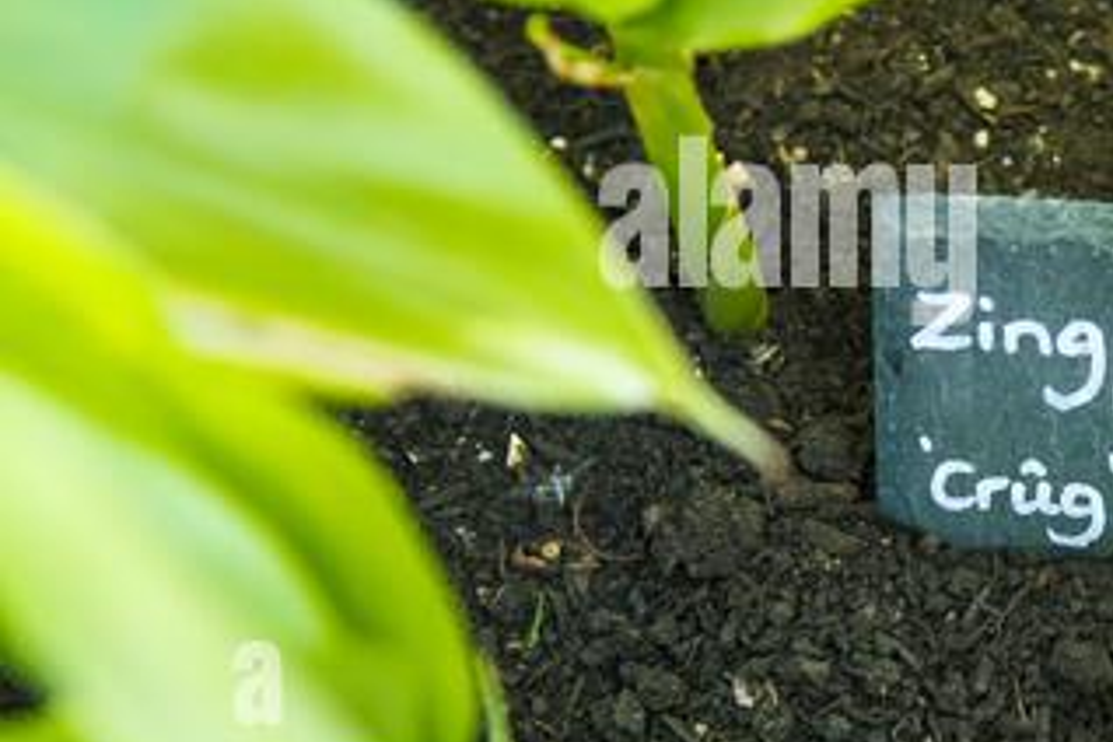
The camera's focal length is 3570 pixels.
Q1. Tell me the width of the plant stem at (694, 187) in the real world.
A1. 1.0 centimetres

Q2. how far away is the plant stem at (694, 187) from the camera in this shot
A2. 60.3 centimetres

